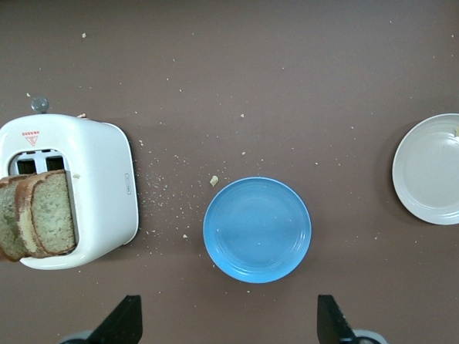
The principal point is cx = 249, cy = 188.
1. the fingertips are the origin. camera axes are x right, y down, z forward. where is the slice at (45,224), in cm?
-24.4, -1.8, 20.4
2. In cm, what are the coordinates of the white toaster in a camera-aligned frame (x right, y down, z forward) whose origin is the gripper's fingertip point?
-27.9, -12.5, 24.3
